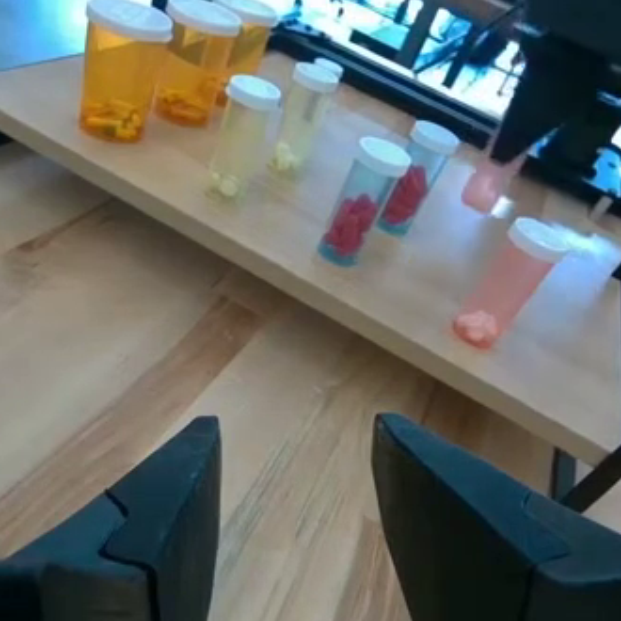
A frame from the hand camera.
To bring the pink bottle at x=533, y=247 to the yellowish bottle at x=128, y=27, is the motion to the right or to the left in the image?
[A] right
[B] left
[B] left
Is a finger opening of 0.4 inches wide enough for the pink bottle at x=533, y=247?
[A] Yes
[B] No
[B] No
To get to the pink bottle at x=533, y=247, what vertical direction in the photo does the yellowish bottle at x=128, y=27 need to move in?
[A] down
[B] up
[A] down
